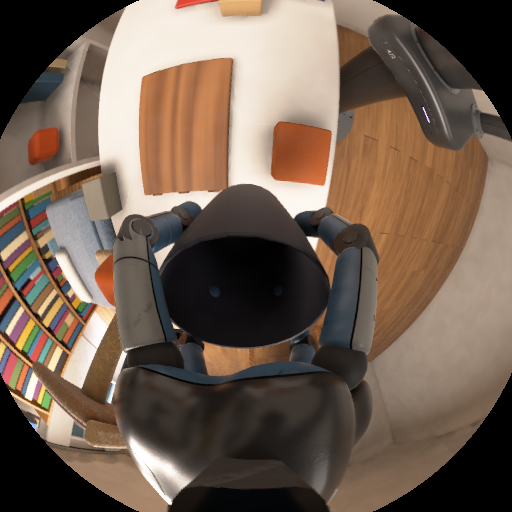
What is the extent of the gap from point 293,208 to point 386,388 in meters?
5.048

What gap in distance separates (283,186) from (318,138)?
122 mm

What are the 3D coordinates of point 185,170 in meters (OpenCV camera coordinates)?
(-0.134, -0.163, 0.276)

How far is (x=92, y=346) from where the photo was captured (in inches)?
56.54

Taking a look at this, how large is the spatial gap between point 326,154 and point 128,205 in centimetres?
43.5

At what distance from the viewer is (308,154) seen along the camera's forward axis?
0.739ft

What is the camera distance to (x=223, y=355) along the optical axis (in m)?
2.310

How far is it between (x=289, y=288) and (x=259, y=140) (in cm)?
26.8

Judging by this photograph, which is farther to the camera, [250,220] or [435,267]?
[435,267]

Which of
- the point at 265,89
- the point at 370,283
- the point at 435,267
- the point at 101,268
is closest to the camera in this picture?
the point at 370,283

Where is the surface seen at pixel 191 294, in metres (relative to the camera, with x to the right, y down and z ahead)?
(-0.052, 0.031, 0.127)

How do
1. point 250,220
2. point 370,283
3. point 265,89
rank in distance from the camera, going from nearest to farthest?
point 370,283 → point 250,220 → point 265,89

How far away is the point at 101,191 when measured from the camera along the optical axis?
0.235 metres

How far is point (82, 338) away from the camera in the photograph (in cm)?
128.0

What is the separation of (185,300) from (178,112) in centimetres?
32.2

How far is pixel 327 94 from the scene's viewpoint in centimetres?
19.7

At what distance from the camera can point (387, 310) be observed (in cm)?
180.8

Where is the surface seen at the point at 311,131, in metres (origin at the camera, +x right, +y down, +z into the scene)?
(0.086, -0.192, 0.203)

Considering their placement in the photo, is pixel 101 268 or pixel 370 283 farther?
pixel 101 268

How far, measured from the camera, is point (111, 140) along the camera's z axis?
8.68 inches

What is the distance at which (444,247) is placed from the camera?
1.214 m

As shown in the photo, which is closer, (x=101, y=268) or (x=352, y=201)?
(x=101, y=268)

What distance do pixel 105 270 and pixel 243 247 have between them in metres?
0.385
